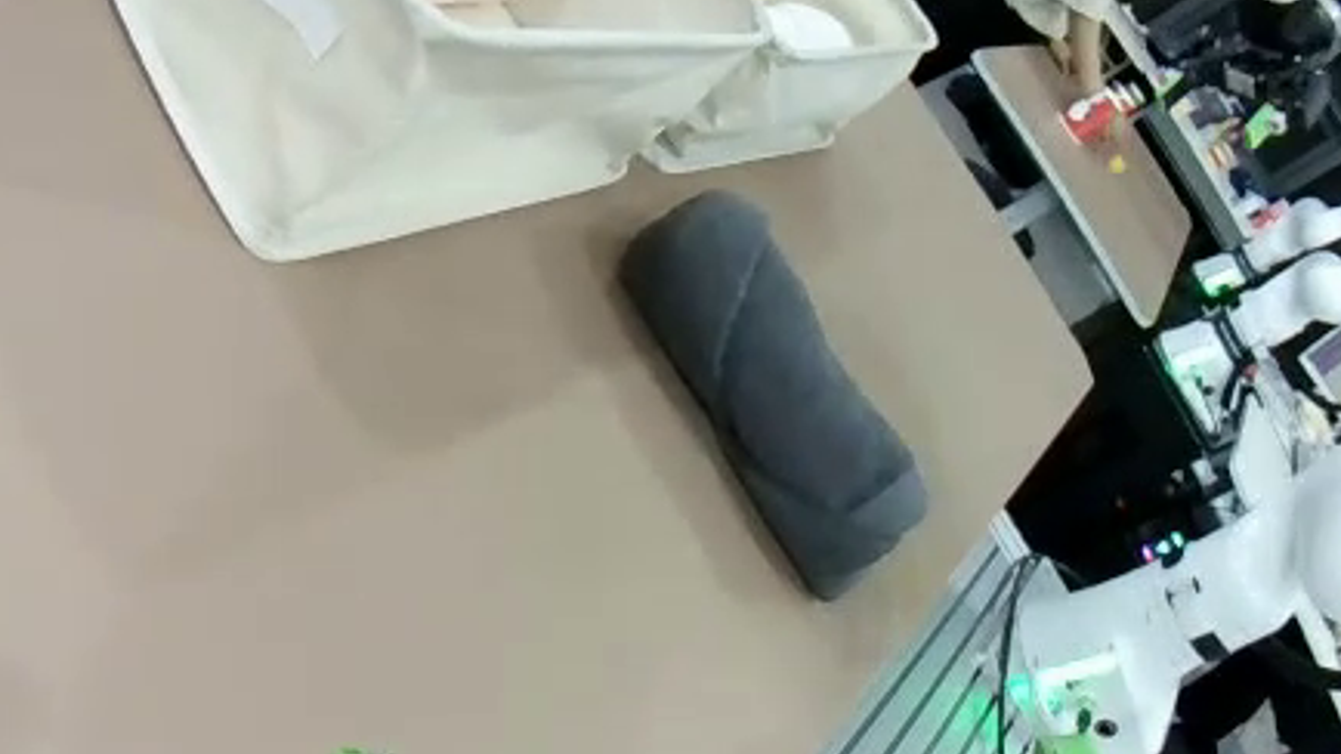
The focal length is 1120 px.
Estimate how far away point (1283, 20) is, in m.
0.816
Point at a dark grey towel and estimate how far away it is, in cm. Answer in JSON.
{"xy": [829, 474], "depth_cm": 56.2}
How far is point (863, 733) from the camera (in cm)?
83.2
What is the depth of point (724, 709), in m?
0.513
